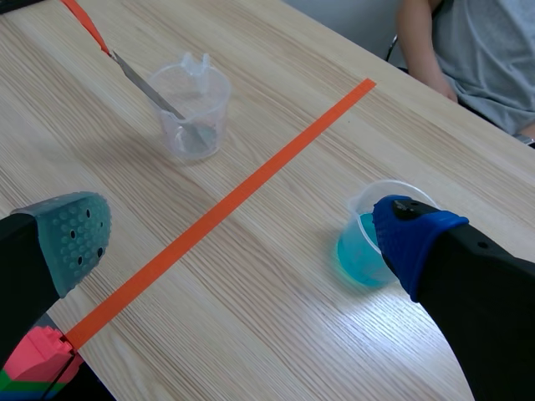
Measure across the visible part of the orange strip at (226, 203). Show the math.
Real size ~ 53.7 cm
Edges: (70, 343), (367, 79)
Size in the image = sqrt((367 - 70)**2 + (343 - 79)**2) = 397 px
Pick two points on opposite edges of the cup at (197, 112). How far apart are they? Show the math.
Real size ~ 11.6 cm
Edges: (181, 61), (211, 153)
Size in the image = sqrt((211 - 181)**2 + (153 - 61)**2) = 97 px
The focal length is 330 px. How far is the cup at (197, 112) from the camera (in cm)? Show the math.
Depth = focal length * real size / size in the image = 330 * 11.6 / 97 = 39.5 cm
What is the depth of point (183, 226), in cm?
37.7
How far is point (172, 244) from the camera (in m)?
0.366
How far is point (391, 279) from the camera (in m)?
0.335
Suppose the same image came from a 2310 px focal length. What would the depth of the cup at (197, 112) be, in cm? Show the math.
Depth = focal length * real size / size in the image = 2310 * 11.6 / 97 = 276.2 cm
